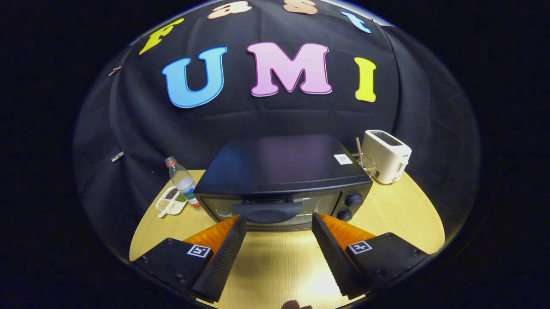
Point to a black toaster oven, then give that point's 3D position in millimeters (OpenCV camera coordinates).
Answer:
(281,171), at (4, 23, 239)

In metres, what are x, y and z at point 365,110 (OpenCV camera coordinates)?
(0.490, -0.325, 0.638)

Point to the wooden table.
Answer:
(399,214)

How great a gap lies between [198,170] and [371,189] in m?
0.74

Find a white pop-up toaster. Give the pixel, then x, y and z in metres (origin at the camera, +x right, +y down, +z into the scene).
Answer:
(386, 156), at (0.352, -0.013, 0.367)

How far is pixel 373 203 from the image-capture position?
343 mm

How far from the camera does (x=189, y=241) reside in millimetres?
77

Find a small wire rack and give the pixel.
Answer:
(365, 161)

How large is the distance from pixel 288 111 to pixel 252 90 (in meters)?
0.20

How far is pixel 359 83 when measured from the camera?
0.55 metres

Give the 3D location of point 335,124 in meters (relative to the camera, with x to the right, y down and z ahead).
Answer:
(0.294, -0.215, 0.673)

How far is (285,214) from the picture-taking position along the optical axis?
7.43 inches

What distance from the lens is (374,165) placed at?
17.21 inches

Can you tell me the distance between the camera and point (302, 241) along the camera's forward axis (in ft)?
0.90

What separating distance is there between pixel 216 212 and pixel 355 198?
249 millimetres

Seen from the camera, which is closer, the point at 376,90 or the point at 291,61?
the point at 291,61

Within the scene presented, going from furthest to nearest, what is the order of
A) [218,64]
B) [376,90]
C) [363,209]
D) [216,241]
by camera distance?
[376,90] → [218,64] → [363,209] → [216,241]

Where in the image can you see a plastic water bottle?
(183, 182)

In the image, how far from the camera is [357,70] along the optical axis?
0.51 metres

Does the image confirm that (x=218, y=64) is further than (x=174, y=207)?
Yes

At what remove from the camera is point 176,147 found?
2.134 ft

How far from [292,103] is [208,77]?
1.412 feet
